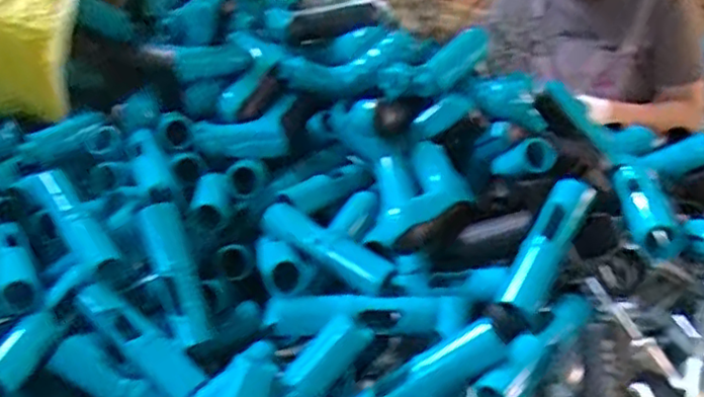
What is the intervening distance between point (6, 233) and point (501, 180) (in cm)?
43.6

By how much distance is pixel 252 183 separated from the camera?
615 millimetres

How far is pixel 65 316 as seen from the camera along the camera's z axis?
52.9cm

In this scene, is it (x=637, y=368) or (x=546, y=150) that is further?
(x=546, y=150)

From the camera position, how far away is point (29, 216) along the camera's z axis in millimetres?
608

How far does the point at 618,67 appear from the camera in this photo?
4.259ft

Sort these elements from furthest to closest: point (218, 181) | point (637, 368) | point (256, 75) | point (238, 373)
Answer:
1. point (256, 75)
2. point (218, 181)
3. point (238, 373)
4. point (637, 368)

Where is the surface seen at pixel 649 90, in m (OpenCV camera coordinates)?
(0.594, -0.215, 1.342)

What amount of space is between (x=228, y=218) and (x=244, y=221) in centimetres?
2.3

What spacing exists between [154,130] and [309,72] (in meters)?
0.168

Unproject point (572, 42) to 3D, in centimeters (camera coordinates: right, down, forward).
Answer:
(42.3, -30.0, 129.4)

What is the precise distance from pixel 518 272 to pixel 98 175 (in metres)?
0.391

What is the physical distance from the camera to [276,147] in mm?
642

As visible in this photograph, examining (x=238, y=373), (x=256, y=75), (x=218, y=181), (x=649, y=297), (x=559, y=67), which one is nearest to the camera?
(x=238, y=373)

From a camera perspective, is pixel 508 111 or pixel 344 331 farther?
pixel 508 111

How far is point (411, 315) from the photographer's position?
1.691ft

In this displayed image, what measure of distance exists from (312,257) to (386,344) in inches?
3.67

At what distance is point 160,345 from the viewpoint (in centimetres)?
51.3

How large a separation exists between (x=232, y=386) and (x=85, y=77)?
16.92 inches

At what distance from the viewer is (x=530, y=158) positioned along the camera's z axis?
58.4 centimetres

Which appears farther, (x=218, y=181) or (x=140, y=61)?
(x=140, y=61)

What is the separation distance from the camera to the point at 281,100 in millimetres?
679

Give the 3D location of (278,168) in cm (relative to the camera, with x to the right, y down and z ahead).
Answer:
(-7.1, -2.9, 65.2)
